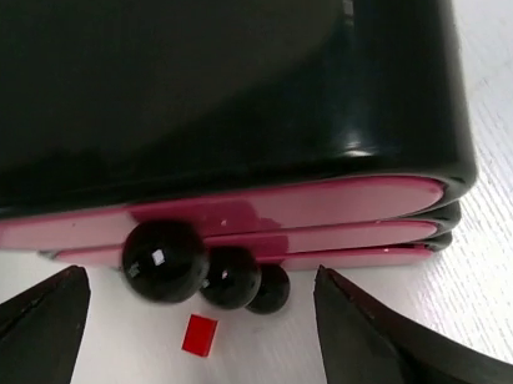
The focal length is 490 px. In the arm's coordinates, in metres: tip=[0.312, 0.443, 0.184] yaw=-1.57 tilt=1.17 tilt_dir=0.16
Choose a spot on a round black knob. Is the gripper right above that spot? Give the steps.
Round black knob: pixel (164, 256)
Where the gripper would land: (306, 316)
Gap right in the image ≈ -0.014 m
Gap up in the image ≈ 0.009 m
Image right, in the arm's axes = (cos(yaw), sin(yaw)) = (cos(-1.57), sin(-1.57)) = (0.001, -1.000)
Image up, in the arm's axes = (-sin(yaw), cos(yaw)) = (1.000, 0.001)
Move = gap right × image right + gap up × image up = -0.014 × (0.001, -1.000) + 0.009 × (1.000, 0.001) = (0.009, 0.014) m
Goal = tip + move = (0.312, 0.443) + (0.009, 0.014) = (0.321, 0.457) m
Length of the move = √(0.009² + 0.014²) = 0.017 m
Lined up (within 0.02 m)? 0.017 < 0.02, so yes
